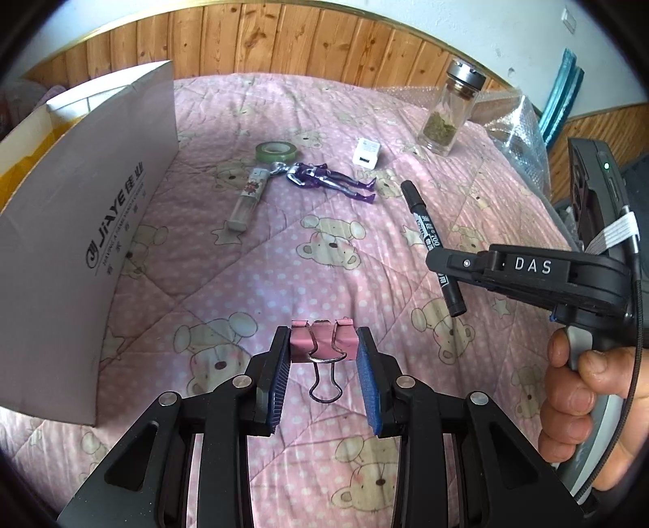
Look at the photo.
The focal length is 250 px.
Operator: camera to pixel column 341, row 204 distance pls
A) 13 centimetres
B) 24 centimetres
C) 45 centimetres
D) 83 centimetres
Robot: B) 24 centimetres
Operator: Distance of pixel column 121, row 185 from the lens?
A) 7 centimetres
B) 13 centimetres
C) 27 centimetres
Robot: B) 13 centimetres
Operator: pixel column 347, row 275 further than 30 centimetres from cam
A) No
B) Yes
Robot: A) No
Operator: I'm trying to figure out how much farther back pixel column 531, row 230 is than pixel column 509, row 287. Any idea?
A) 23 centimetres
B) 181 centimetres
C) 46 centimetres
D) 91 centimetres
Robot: A) 23 centimetres
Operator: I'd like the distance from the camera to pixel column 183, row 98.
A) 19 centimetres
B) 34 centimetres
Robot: B) 34 centimetres
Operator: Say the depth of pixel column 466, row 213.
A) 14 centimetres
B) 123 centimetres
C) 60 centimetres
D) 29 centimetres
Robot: D) 29 centimetres
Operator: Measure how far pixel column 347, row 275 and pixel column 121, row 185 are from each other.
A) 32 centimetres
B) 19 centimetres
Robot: B) 19 centimetres
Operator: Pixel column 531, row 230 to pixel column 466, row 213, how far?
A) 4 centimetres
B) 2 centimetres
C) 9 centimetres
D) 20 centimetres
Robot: D) 20 centimetres
